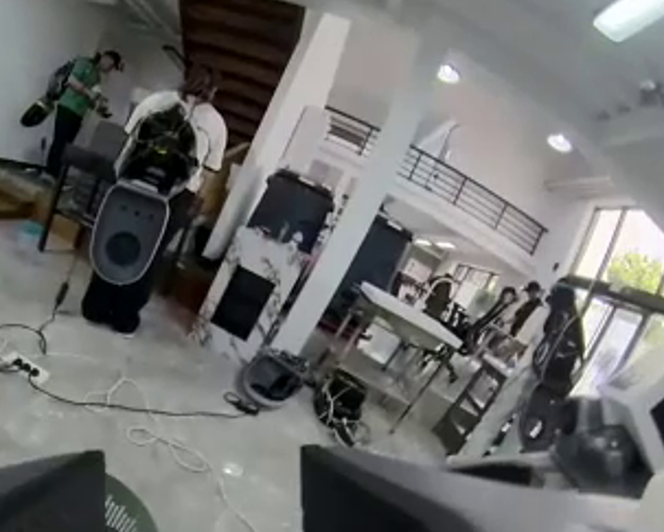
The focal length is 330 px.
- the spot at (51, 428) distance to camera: 2.4 ft.
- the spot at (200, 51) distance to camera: 9.9 ft.
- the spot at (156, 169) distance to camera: 4.1 ft.
